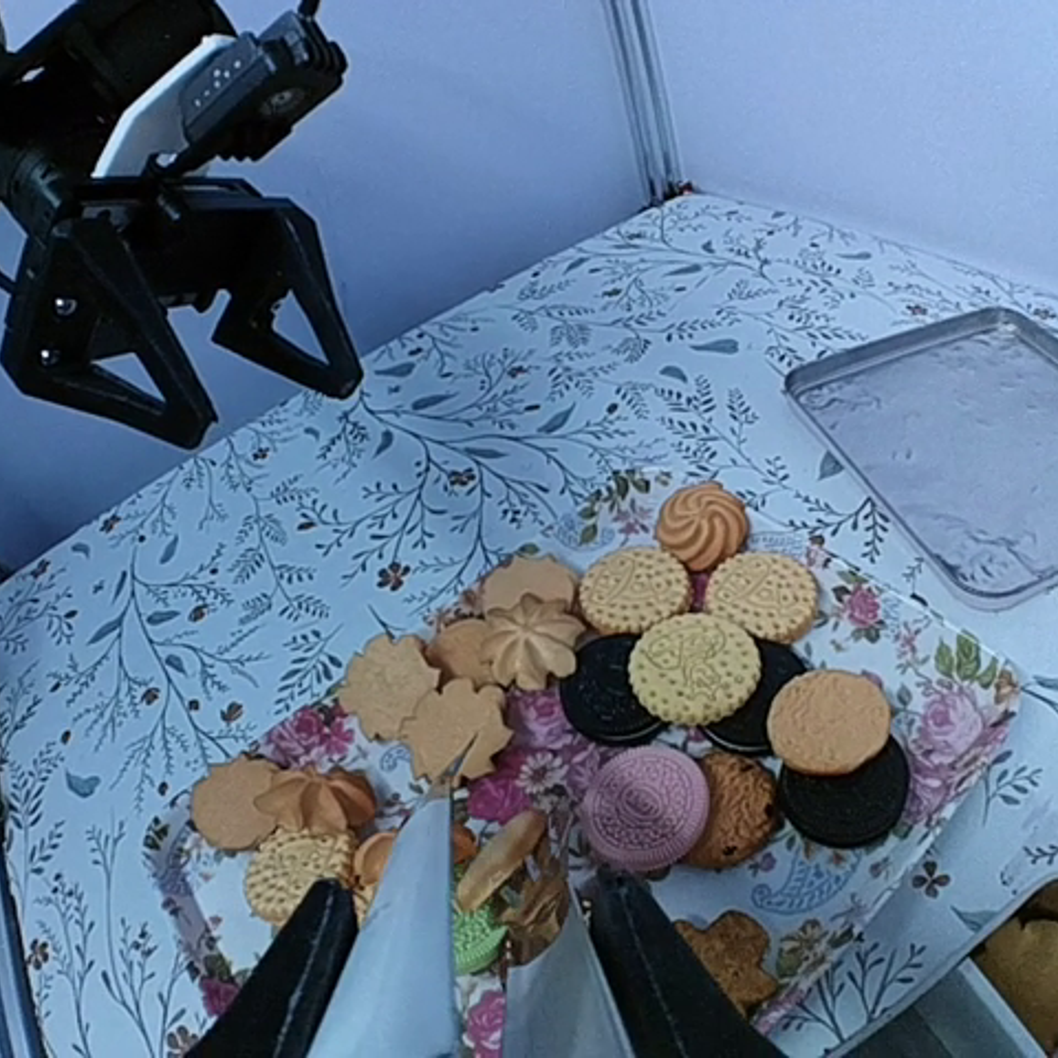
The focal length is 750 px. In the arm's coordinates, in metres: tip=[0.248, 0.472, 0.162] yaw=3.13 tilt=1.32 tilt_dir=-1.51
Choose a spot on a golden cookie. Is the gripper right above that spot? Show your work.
Golden cookie: at (1039, 970)
Spot straight below the gripper: (475, 909)
Gap right in the image: about 0.128 m
Gap up in the image: about -0.011 m
Image right, in the arm's axes = (cos(yaw), sin(yaw)) = (cos(3.13), sin(3.13)) = (-1.000, 0.012)
Image up, in the arm's axes = (-sin(yaw), cos(yaw)) = (-0.012, -1.000)
Move = gap right * image right + gap up * image up = 0.128 * (-1.000, 0.012) + (-0.011) * (-0.012, -1.000) = (-0.128, 0.013) m
Goal = tip + move = (0.248, 0.472) + (-0.128, 0.013) = (0.120, 0.485) m
Length of the move = sqrt((-0.128)^2 + 0.013^2) = 0.129 m
Lined up (within 0.02 m)? 0.129 >= 0.02, so no
